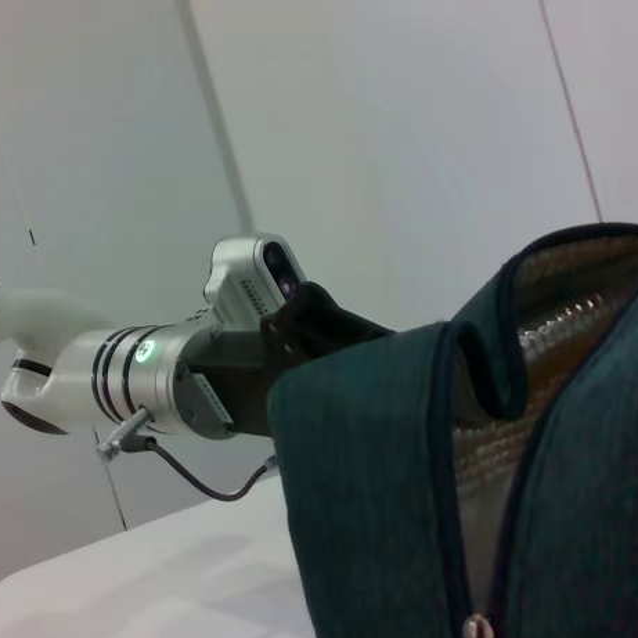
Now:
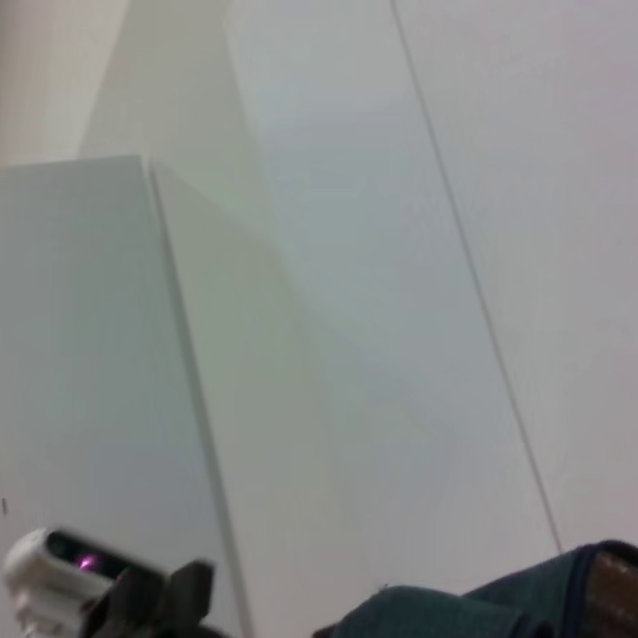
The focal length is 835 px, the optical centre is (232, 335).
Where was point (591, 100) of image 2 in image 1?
out of view
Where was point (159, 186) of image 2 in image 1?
out of view
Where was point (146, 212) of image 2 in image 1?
out of view
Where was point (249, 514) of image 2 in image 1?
[273, 217]
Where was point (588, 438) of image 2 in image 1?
[636, 77]
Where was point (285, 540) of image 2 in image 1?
[310, 238]
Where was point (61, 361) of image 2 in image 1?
[64, 72]
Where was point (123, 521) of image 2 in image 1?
[148, 233]
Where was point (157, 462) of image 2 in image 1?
[175, 174]
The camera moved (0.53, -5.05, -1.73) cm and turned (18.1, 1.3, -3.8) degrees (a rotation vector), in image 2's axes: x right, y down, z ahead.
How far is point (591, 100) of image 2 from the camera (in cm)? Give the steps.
Same point in image 1: out of view, so can't triangulate
Estimated depth ≈ 65.6 cm
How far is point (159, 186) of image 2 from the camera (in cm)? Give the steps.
Same point in image 1: out of view, so can't triangulate
Estimated depth ≈ 165.6 cm
